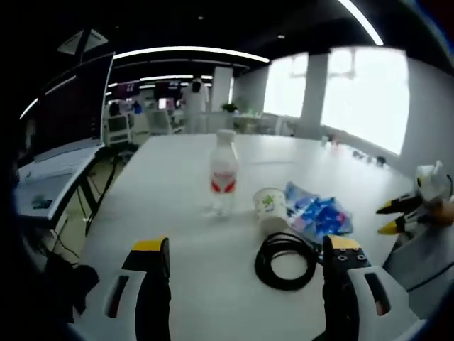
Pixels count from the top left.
breadth of the white paper cup seen at (268,199) (millimetres):
59
the white paper cup seen at (268,199) range from camera (millimetres):
291
